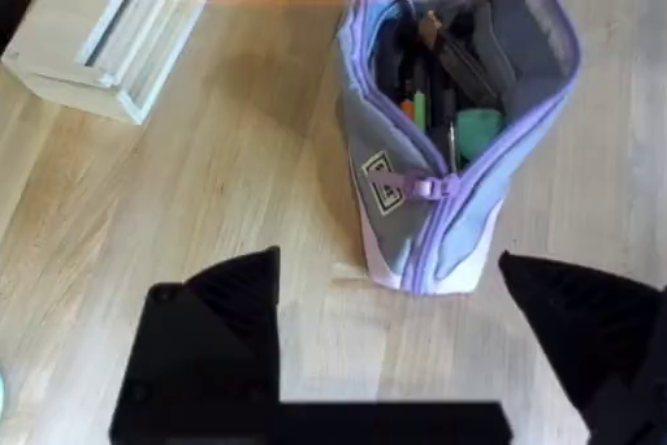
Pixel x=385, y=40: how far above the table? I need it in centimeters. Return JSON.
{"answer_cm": 4.8}
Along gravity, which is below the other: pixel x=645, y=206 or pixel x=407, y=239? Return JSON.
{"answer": "pixel x=645, y=206"}
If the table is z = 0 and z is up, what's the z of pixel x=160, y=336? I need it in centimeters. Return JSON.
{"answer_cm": 23.7}
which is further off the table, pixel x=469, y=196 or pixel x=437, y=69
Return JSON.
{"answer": "pixel x=469, y=196"}
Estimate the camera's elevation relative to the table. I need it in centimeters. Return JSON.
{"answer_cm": 32.9}
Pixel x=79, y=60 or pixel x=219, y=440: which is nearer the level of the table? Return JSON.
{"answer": "pixel x=79, y=60"}
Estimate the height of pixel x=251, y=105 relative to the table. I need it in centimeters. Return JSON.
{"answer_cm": 0.0}
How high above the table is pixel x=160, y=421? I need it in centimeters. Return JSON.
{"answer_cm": 25.1}
